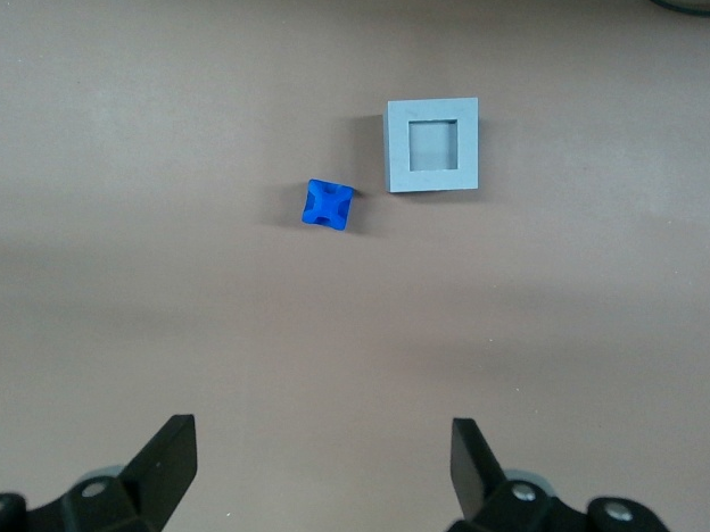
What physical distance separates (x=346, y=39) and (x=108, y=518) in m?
0.52

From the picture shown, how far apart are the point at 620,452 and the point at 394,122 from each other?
0.54m

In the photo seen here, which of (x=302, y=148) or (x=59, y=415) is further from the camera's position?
(x=59, y=415)

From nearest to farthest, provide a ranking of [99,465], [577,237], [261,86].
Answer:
1. [261,86]
2. [577,237]
3. [99,465]

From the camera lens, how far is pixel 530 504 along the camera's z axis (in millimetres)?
92

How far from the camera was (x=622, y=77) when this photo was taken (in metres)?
0.51

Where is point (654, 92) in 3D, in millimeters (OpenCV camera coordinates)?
(356, -206, 512)

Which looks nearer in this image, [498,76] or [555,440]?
[498,76]

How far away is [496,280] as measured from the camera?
54.8cm

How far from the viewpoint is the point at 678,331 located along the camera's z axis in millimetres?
562

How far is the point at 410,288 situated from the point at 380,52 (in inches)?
11.00

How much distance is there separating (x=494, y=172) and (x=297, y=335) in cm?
31.5

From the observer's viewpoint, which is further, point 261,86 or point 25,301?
point 25,301

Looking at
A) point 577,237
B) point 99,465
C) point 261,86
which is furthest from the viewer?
point 99,465

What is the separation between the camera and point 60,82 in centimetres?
50.0

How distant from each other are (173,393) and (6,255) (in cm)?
26.3

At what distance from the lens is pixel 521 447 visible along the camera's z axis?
1.919 feet

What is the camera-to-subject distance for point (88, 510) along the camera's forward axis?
0.291 feet

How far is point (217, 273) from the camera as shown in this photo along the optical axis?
0.54 meters

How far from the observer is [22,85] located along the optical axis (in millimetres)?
500

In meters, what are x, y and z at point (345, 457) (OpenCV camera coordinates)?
(-0.013, 0.256, 0.584)

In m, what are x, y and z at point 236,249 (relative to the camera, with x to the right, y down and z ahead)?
(-0.145, -0.020, 0.537)

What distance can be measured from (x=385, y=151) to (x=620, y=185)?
294 millimetres
